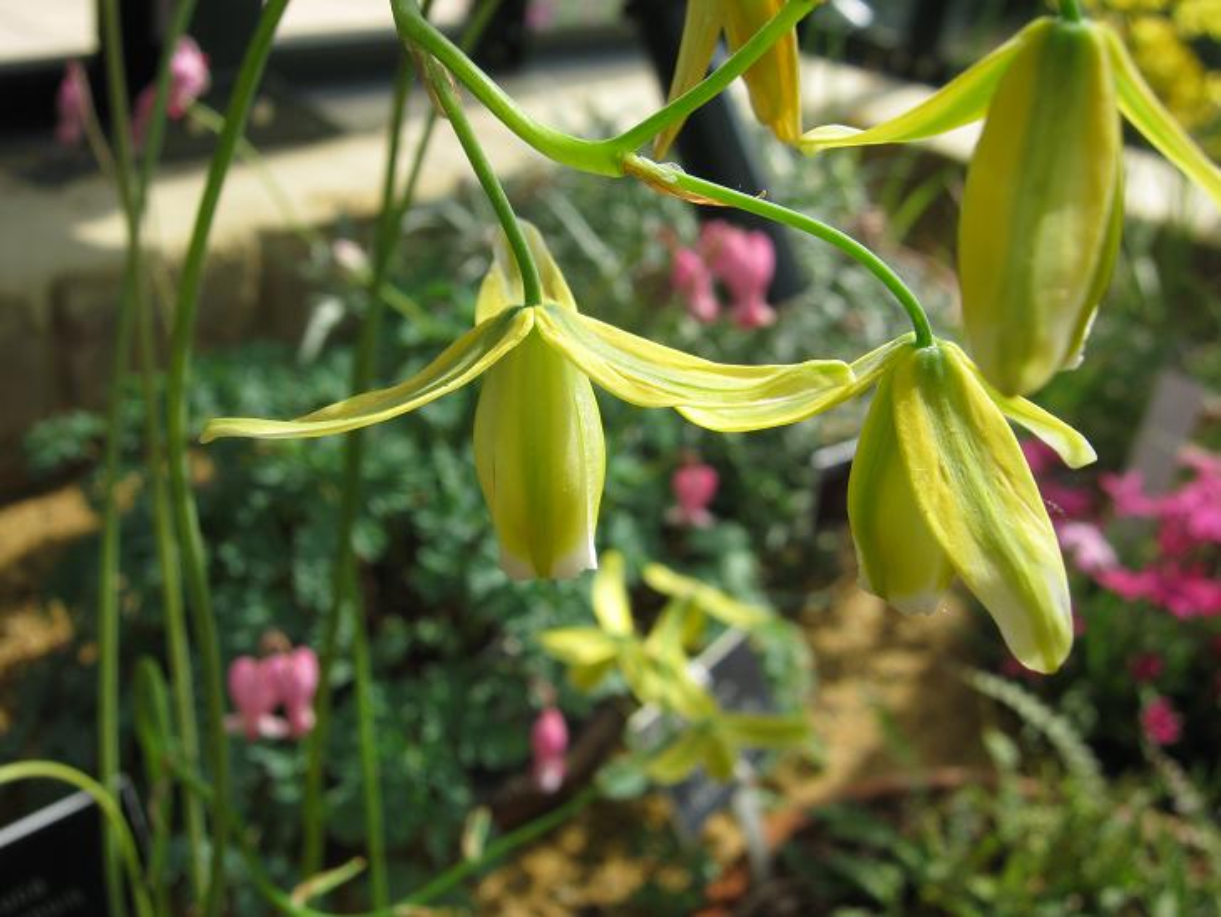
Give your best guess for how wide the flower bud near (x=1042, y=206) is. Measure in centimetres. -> 1.1 cm wide.
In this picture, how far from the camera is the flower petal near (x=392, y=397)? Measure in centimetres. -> Roughly 16.6 cm from the viewpoint.
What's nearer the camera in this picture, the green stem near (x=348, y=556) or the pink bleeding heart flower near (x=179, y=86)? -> I'd say the green stem.
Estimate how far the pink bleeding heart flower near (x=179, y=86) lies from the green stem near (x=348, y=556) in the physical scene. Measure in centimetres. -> roughly 24.5 cm
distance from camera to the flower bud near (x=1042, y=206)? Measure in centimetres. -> Maybe 14.7 cm.
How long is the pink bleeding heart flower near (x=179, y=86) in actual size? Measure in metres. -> Estimated 0.024 m.
